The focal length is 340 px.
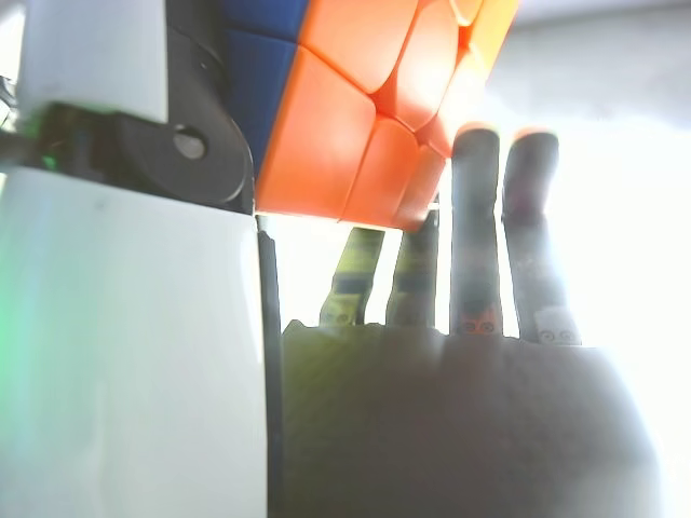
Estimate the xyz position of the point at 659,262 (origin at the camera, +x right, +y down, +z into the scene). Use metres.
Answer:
(0.272, 0.001, 0.306)

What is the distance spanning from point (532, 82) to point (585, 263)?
0.198m

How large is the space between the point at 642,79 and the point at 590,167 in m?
0.093

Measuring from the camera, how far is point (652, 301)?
0.308m

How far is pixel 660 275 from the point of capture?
0.305 metres

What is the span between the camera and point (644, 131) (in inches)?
12.11

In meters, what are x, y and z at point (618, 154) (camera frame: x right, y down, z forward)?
(0.241, -0.103, 0.317)

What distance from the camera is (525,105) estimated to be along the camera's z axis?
1.164 ft

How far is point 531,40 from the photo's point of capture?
0.356 metres

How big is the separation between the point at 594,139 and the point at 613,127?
0.75 inches

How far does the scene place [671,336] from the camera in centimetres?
30.3

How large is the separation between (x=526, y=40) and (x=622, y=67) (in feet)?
0.330

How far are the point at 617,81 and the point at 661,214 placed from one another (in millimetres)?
135

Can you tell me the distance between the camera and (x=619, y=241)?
31.9 cm

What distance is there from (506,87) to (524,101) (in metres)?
0.026

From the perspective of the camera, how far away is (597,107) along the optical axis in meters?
0.324

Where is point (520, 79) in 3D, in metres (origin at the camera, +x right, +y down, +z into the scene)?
(0.166, -0.197, 0.358)

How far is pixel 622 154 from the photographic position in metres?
0.315
